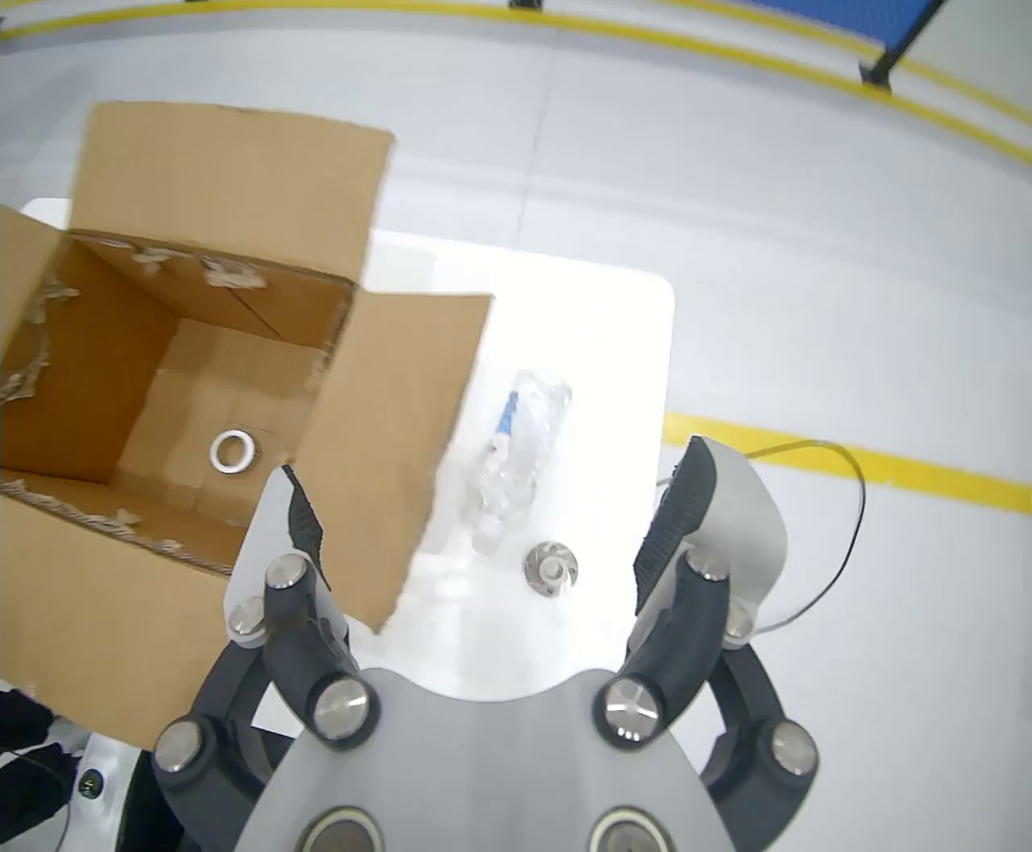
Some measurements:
[request] Estimate depth: the round metal flange located at (x=550, y=566). Answer in centimetres. Number only.
[reply] 41.0
[request] Find the distance between the cardboard box and the camera. Answer in centimetres. Number only.
[reply] 40.4
[request] Does a 7.9cm opening suffice to grasp the round metal flange located at (x=550, y=566) across its width?
[reply] Yes
